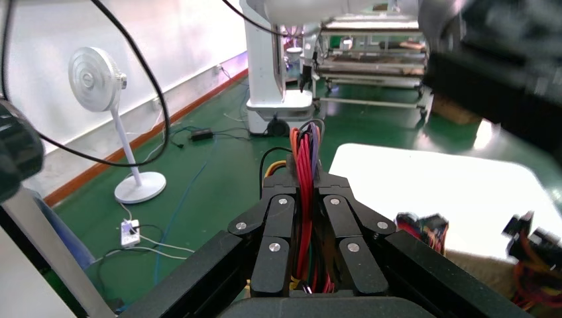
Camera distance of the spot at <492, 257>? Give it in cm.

Approx. 27cm.

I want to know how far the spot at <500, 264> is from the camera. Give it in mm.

Approx. 265mm.

